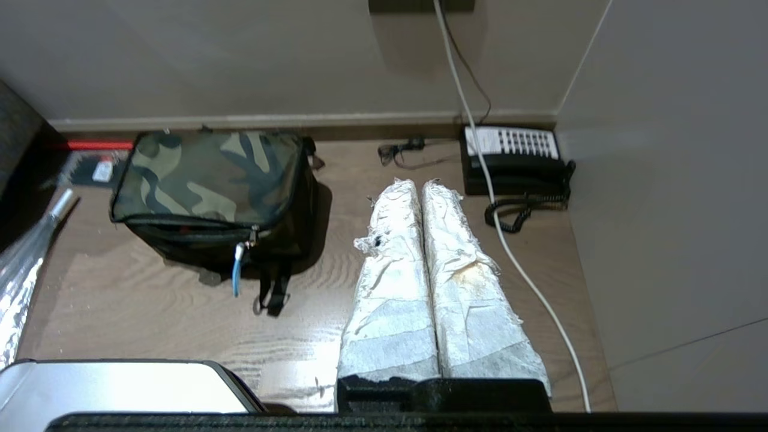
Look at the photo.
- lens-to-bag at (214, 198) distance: 0.65m.
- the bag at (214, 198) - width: 0.36m.
